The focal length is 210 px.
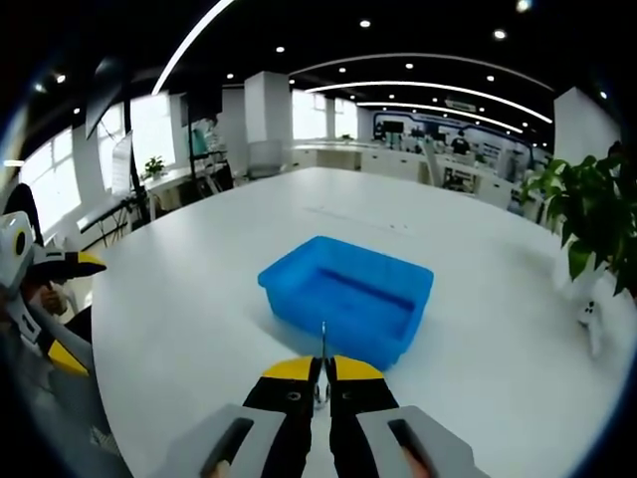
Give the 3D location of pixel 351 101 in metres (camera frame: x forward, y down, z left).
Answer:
(4.878, -4.410, -0.880)

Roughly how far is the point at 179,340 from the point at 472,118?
5.90 meters

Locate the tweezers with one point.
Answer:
(323,351)

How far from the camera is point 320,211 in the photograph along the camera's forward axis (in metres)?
0.53

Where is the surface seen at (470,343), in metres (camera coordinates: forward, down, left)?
(0.189, 0.107, -0.178)

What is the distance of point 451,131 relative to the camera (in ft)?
12.69

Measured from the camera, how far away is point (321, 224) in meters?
0.46

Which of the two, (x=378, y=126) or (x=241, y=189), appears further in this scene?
(x=378, y=126)

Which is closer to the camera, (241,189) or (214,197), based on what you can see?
(214,197)

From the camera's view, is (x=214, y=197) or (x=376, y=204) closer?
(x=376, y=204)

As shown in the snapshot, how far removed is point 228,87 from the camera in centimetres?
308.3

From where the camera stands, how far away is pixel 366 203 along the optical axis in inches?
23.03

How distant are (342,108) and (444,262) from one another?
6.08 meters

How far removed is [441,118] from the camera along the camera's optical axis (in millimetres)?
3829

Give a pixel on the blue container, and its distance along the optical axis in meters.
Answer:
(348, 293), 0.271 meters

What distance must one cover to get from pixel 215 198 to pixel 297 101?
4908 mm

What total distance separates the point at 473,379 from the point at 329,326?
0.560 feet

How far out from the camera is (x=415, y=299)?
24.1cm

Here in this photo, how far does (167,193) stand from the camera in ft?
7.27
